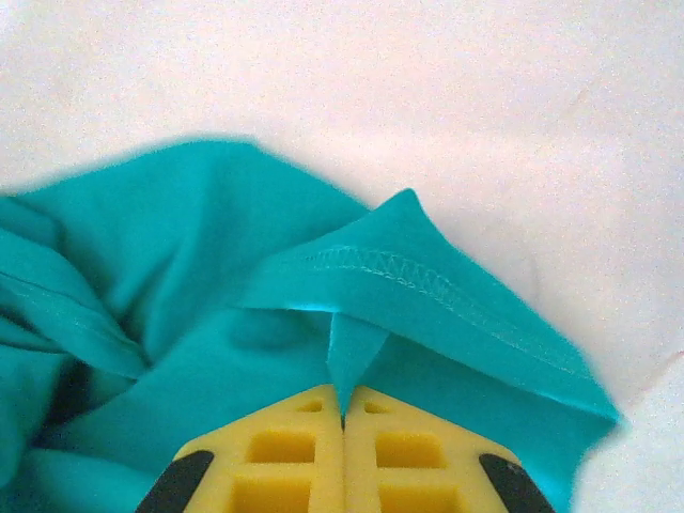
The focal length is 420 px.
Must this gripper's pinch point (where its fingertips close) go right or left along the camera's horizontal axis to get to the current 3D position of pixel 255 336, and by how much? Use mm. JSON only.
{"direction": "left", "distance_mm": 32}

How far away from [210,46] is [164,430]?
0.156 metres

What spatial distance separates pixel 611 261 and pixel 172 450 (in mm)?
175

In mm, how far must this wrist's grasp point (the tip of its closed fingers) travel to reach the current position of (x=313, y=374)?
57

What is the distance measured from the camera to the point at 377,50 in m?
0.163

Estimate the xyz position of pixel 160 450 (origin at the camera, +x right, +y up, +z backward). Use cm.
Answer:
(-6.7, -7.2, -15.5)

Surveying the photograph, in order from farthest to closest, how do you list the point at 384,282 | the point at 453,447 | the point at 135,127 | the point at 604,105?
the point at 135,127
the point at 604,105
the point at 384,282
the point at 453,447

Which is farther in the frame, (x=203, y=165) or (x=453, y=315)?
(x=203, y=165)

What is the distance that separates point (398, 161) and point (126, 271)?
0.119 meters

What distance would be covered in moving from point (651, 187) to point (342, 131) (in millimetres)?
114

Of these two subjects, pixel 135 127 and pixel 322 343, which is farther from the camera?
pixel 135 127

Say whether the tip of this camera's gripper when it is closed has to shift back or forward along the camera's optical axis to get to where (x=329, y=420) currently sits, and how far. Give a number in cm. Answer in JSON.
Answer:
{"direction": "back", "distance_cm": 2.0}

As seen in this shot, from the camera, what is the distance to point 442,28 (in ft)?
0.520

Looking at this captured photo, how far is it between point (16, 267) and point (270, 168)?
106 mm

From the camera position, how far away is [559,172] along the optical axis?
0.152 meters

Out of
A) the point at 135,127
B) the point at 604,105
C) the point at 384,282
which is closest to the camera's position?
the point at 384,282

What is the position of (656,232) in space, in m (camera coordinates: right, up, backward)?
(0.112, 0.009, -0.147)

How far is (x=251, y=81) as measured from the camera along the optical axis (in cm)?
17.4

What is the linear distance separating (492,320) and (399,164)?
68 mm

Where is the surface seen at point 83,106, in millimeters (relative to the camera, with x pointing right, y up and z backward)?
(-116, 68, -189)

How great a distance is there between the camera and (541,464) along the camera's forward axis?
5.48 inches

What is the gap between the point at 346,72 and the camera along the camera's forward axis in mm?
166

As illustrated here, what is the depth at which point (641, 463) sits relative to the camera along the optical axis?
151 millimetres

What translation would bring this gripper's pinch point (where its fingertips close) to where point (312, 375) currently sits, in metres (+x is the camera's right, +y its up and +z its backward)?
(-0.011, -0.009, -0.055)

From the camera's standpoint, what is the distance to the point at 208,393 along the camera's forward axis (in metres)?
0.155

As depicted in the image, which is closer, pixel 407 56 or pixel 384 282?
pixel 384 282

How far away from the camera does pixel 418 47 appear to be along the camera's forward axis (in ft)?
0.527
